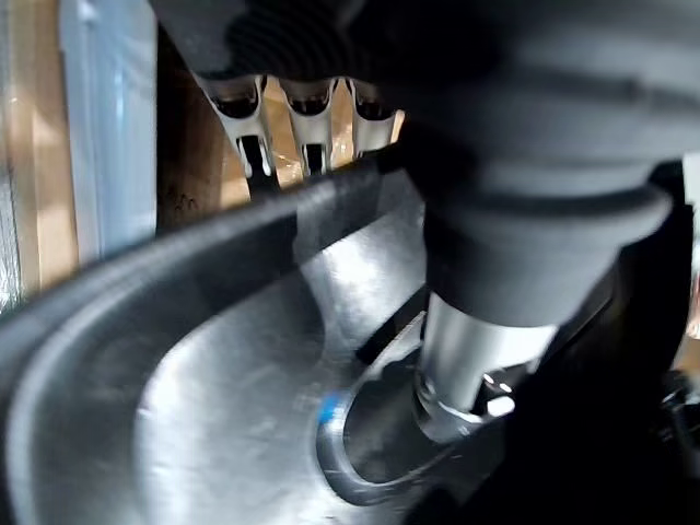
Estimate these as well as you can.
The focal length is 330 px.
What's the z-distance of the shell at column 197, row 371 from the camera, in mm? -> 116
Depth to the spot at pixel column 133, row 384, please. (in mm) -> 98
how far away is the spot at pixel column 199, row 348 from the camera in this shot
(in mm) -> 112
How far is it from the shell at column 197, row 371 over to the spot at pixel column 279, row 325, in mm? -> 32
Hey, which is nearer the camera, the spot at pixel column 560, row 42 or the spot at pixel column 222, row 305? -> spot at pixel column 560, row 42
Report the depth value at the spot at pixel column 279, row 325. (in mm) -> 128
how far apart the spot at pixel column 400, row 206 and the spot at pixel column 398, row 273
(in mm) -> 34
